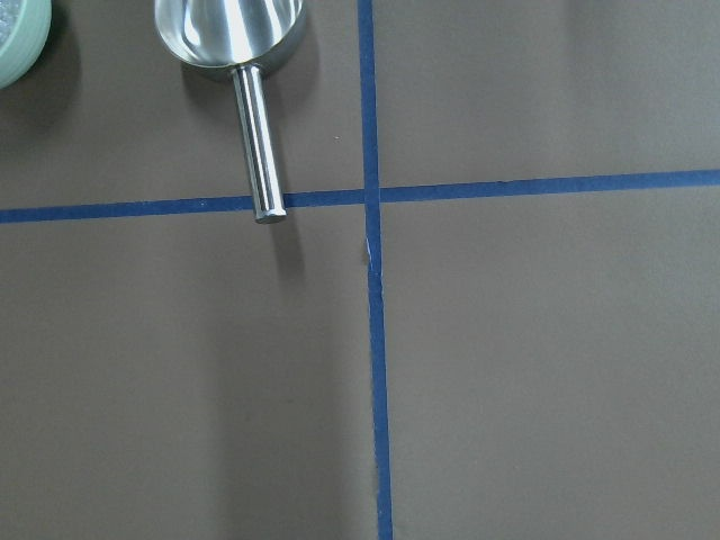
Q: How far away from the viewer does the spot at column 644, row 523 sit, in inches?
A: 13.4 inches
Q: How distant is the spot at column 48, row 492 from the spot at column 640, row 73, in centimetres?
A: 50.0 centimetres
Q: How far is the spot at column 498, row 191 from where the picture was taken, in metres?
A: 0.347 metres
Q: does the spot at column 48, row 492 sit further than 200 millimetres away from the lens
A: yes
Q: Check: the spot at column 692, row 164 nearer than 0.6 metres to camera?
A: yes
